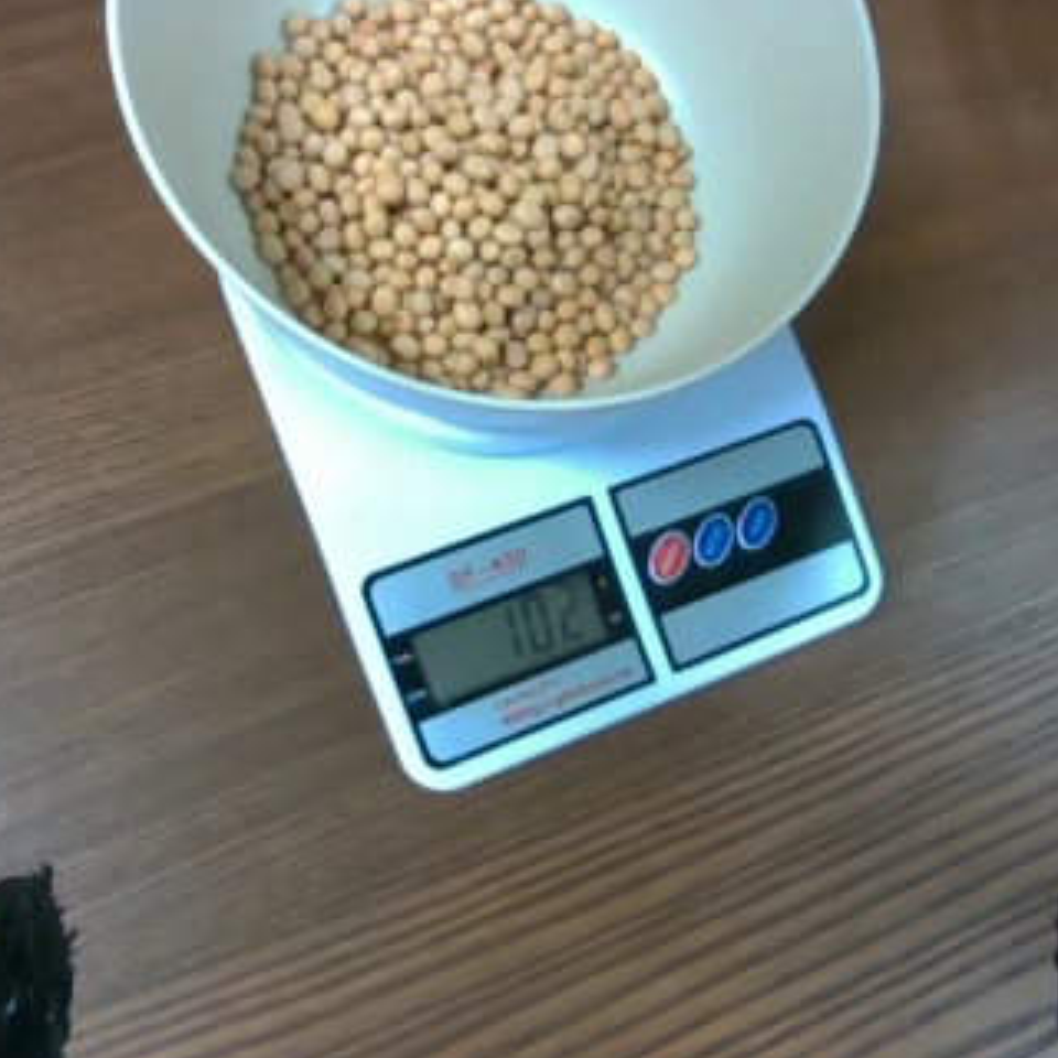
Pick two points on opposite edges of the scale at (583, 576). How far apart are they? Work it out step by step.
Physical span ≈ 14.9 cm
Opposite edges: (322, 549), (805, 370)
Apparent span = √((805 - 322)² + (549 - 370)²) = 515 px
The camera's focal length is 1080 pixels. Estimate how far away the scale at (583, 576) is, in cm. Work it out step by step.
Distance = focal length × physical span / apparent span = 1080 × 14.9 / 515 = 31.2 cm
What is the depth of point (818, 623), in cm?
31.7
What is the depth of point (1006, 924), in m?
0.328
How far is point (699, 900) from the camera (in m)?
0.310
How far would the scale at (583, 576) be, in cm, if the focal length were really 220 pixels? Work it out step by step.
Distance = focal length × physical span / apparent span = 220 × 14.9 / 515 = 6.4 cm
